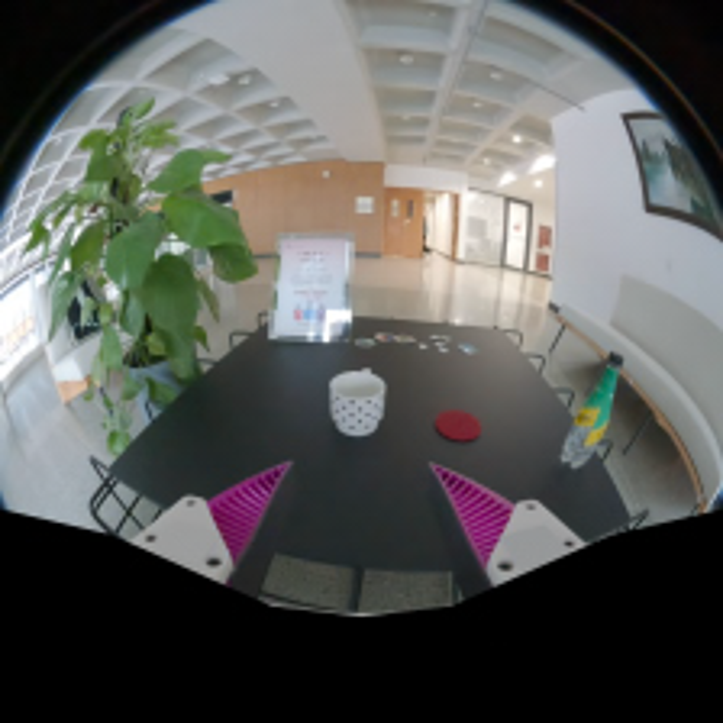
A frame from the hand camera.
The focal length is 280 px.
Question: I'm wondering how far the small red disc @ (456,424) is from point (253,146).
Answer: 682.0cm

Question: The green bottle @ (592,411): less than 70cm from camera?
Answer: yes

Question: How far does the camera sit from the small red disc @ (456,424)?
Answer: 48.9cm

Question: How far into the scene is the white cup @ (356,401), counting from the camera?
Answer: 42.7cm

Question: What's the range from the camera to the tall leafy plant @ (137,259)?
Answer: 37.2cm

